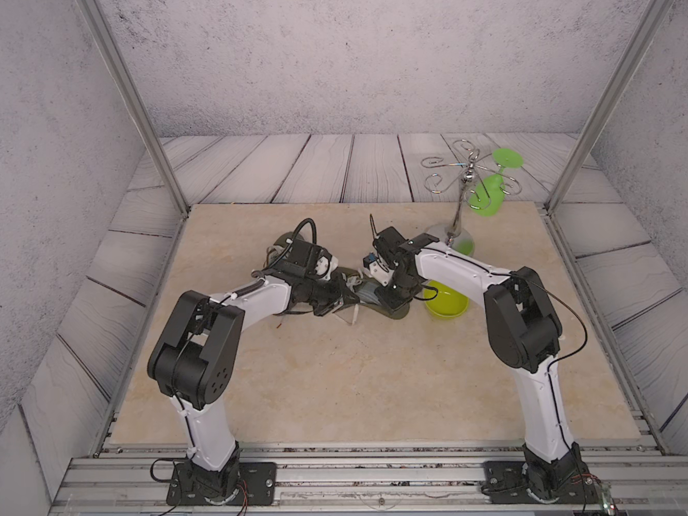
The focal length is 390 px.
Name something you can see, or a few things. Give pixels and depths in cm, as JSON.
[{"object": "aluminium base rail", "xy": [353, 479], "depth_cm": 76.5}, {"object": "green plastic wine glass", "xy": [483, 202], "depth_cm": 103.4}]
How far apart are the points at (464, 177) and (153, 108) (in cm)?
81.0
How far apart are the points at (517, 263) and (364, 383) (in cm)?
54.9
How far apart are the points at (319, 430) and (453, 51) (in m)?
0.90
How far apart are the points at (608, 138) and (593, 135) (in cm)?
3.9
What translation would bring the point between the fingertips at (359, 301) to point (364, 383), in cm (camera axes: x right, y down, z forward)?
1.0, 17.8, -4.4
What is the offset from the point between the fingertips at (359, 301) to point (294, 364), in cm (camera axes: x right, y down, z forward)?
-15.1, 14.4, -1.5
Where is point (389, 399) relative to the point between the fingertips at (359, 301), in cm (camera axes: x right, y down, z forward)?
6.4, 20.3, -6.7
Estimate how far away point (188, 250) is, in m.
1.15
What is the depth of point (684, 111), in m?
0.78
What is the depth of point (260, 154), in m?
1.13
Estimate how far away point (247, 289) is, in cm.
59.2
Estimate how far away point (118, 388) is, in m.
0.92
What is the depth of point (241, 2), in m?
0.83
